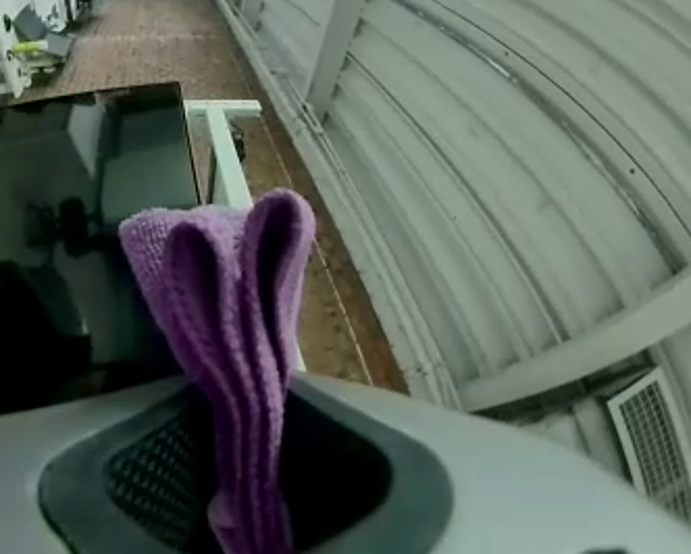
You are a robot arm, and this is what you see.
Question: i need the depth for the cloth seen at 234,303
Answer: 0.08 m

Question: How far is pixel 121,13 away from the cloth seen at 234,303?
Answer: 4.19 m

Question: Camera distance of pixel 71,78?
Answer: 1.41 m

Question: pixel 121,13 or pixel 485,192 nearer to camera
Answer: pixel 485,192

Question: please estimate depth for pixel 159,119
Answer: 0.17 m

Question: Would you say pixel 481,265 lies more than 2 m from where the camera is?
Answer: no

